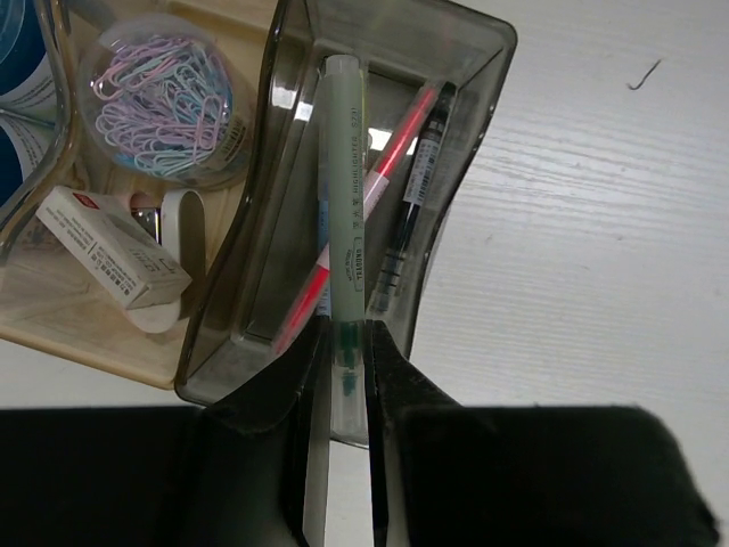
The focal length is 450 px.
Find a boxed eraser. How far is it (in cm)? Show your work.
Pixel: (92, 225)
Endpoints: (58, 187), (166, 303)
Size in the image = sqrt((166 - 58)**2 + (303 - 187)**2) = 158 px
Physical size ~ 5.9 cm
Distance from the camera = focal length * physical size / size in the image = 450 * 5.9 / 158 = 16.8 cm
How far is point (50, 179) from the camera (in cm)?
17.4
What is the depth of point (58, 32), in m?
0.161
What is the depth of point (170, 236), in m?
0.195
